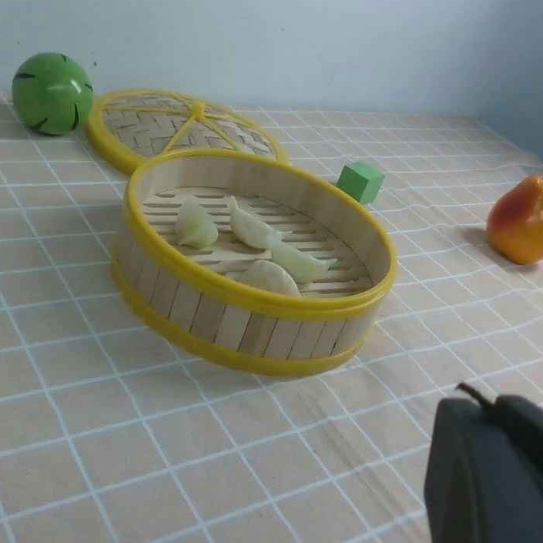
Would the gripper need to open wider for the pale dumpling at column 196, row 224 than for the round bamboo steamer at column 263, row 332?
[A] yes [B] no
B

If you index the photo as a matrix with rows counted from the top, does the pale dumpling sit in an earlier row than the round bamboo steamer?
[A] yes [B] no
A

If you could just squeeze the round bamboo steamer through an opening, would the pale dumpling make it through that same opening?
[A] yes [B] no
A

